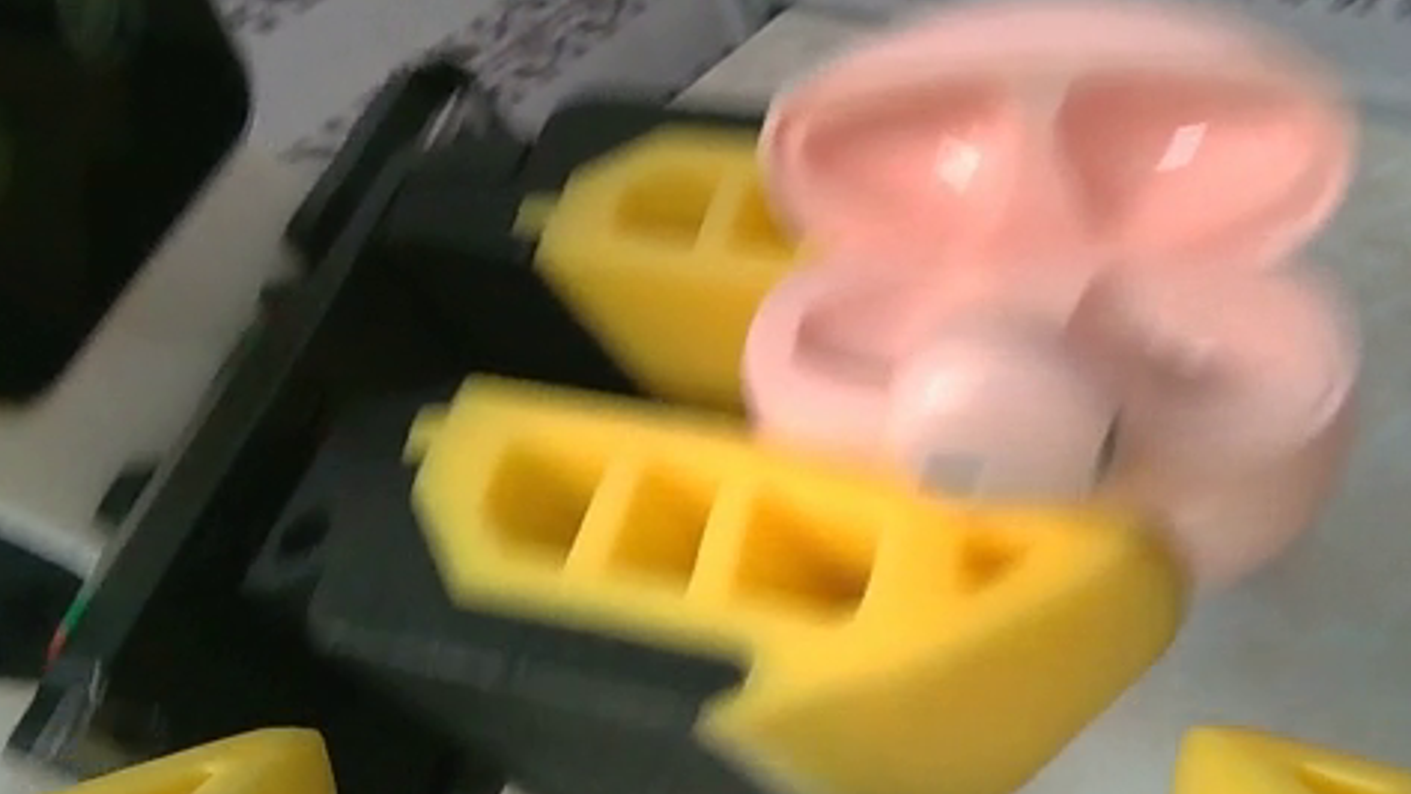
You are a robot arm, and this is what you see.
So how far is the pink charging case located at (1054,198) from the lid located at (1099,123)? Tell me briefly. Close to 8 millimeters.
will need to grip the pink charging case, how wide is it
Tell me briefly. Best guess: 50 millimeters.
